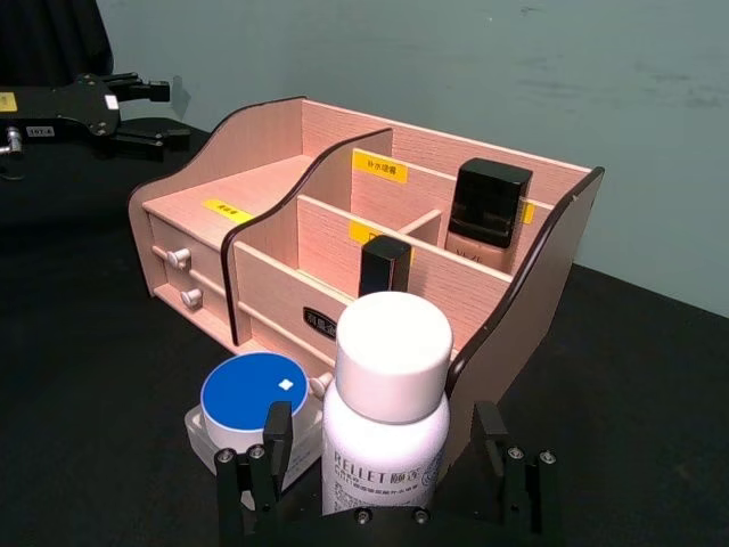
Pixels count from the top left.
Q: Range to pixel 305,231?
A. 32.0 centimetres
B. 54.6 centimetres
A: A.
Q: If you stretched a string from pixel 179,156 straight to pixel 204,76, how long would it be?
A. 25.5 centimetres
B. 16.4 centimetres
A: B.
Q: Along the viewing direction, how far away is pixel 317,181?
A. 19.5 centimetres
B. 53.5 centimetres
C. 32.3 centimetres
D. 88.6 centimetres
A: C.
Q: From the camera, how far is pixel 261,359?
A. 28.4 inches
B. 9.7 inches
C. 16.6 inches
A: B.
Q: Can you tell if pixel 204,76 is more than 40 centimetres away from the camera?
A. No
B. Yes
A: B.
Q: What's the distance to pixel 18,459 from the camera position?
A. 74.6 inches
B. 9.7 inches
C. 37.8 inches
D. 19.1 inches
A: B.
